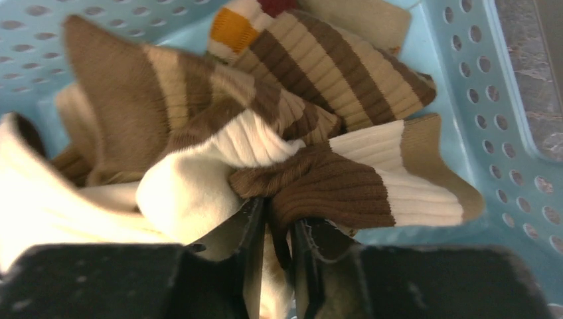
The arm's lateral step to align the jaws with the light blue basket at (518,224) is 5 in right.
